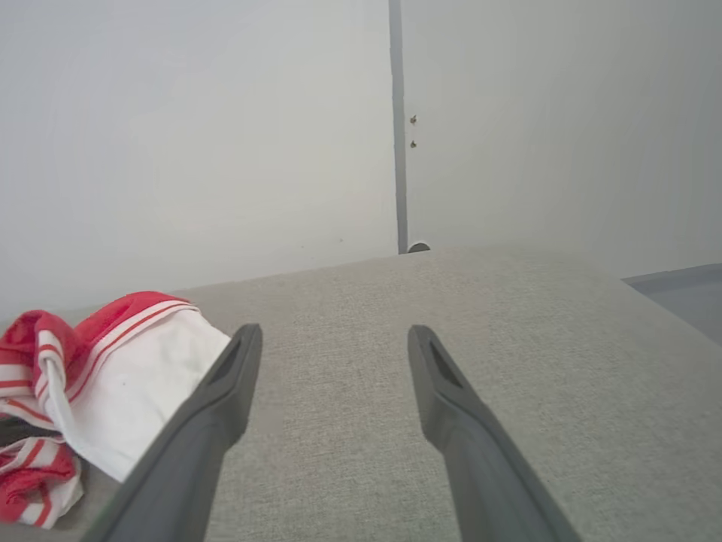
The z-distance from the camera to the surface at (398,179) is 0.625 m.
The camera's distance to the surface at (215,58) is greater than its distance to the surface at (328,403) by 0.260 m.
The camera sees the surface at (107,149) at a depth of 0.510 m.
Of the surface at (517,298) and the surface at (153,95), the lower depth value goes to the surface at (517,298).
